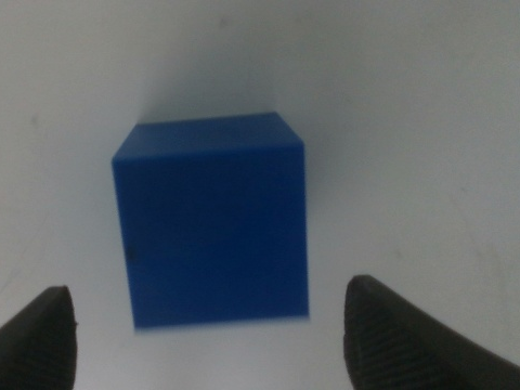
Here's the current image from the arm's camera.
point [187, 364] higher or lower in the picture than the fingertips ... Lower.
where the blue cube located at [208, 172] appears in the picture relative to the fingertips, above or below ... Above.
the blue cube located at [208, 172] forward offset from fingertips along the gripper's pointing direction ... 0.023 meters.
